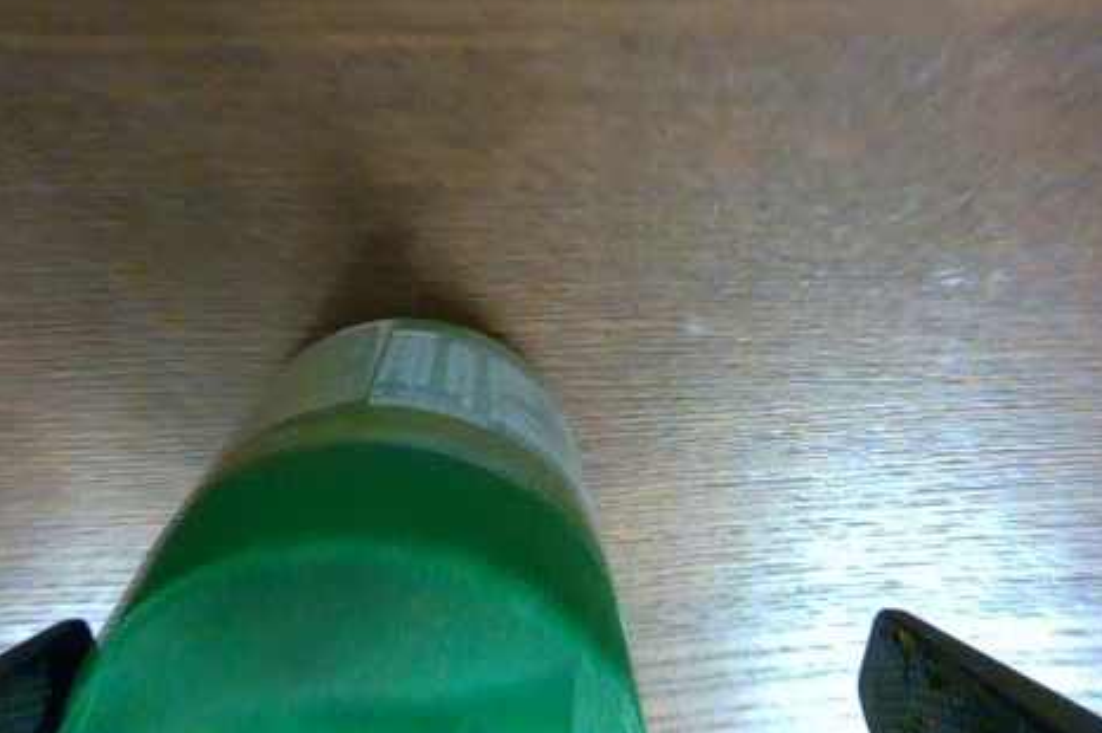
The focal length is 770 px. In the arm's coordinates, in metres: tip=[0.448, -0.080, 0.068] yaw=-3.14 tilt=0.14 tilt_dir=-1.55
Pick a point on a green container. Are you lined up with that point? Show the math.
Green container: pixel (362, 658)
Going straight down, the gripper lands at: (482, 658)
Gap right in the picture ≈ -0.012 m
Gap up in the picture ≈ 0.010 m
Picture right, in the arm's axes = (cos(yaw), sin(yaw)) = (cos(-3.14), sin(-3.14)) = (-1.000, -0.002)
Picture up, in the arm's axes = (-sin(yaw), cos(yaw)) = (0.002, -1.000)
Move = gap right × picture right + gap up × picture up = -0.012 × (-1.000, -0.002) + 0.010 × (0.002, -1.000) = (0.012, -0.010) m
New position = tip + move = (0.448, -0.080) + (0.012, -0.010) = (0.460, -0.090) m
Distance to move = √(0.012² + (-0.010)²) = 0.016 m
Lined up (within 0.02 m)? 0.016 < 0.02, so yes
